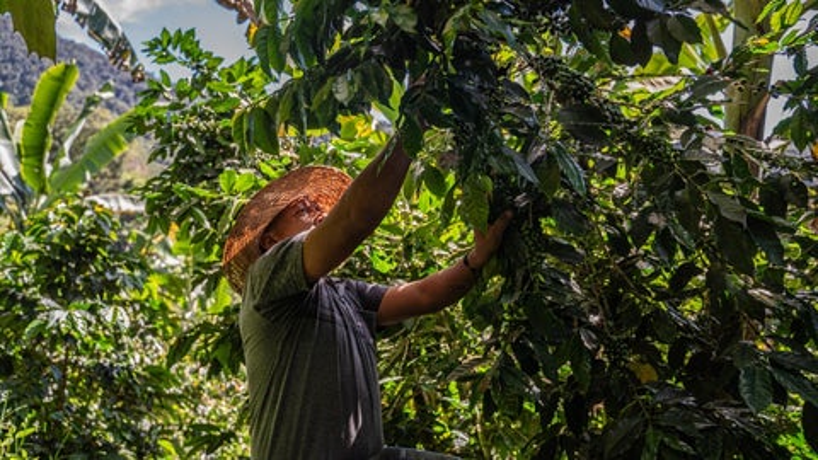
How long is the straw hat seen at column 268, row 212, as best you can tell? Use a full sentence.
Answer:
From one end to the other, the straw hat seen at column 268, row 212 is roughly 34 cm.
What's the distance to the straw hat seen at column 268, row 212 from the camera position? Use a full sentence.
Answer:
From where the picture was taken, the straw hat seen at column 268, row 212 is about 282 cm away.
